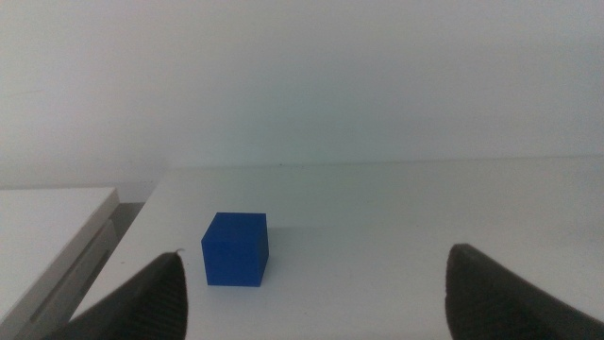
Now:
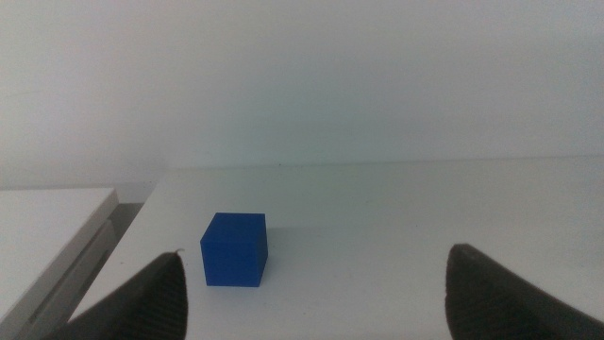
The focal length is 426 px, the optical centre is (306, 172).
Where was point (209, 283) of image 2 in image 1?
[210, 283]
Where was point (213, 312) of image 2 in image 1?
[214, 311]
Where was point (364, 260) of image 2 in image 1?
[366, 259]
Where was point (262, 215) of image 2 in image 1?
[263, 215]
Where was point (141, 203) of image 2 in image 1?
[141, 203]
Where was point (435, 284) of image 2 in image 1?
[437, 284]
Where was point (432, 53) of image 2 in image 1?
[433, 52]
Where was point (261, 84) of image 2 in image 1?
[262, 83]
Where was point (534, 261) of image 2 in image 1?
[536, 260]
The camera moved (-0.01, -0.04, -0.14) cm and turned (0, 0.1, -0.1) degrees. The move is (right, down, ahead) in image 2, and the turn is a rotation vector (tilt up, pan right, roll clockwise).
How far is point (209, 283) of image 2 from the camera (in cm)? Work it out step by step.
Match in image 1: (210, 283)
Lens distortion: small
Without the rotation = (210, 283) rotated by (0, -0.1, 0.1) degrees = (209, 283)
Parallax in x = 209 - 209 = 0 px, too small to triangulate
Depth by eye ~ 41.1 cm
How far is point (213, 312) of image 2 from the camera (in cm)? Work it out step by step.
Match in image 1: (214, 311)
Lens distortion: small
Without the rotation = (214, 311) rotated by (0, -0.1, 0.1) degrees = (213, 311)
Parallax in y = 311 - 312 = -1 px, too small to triangulate
Depth by eye ~ 38.2 cm
